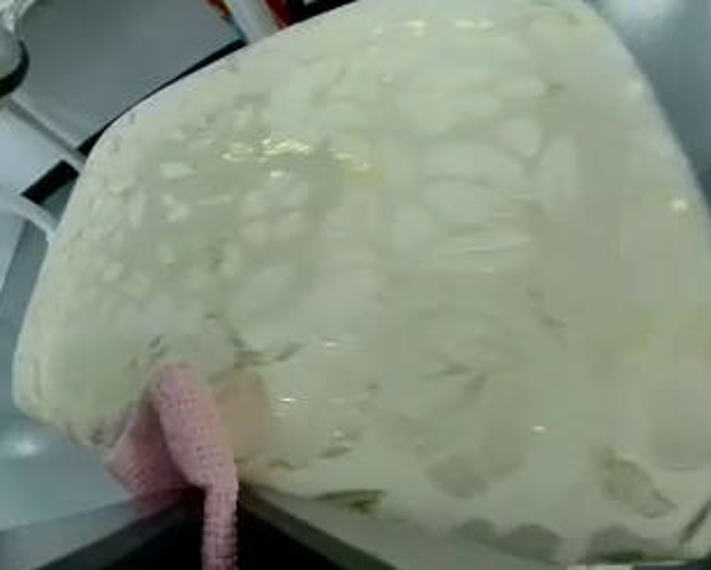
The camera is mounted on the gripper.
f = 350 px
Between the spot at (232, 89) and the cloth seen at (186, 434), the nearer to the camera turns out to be the cloth seen at (186, 434).
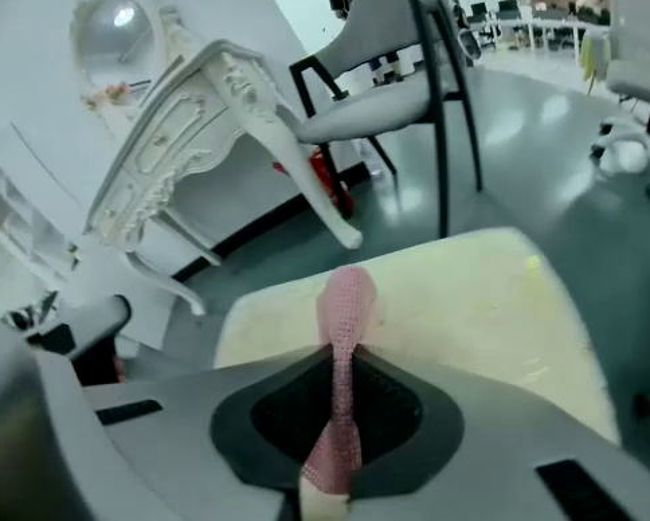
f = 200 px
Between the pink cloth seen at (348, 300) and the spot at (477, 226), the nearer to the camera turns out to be the pink cloth seen at (348, 300).
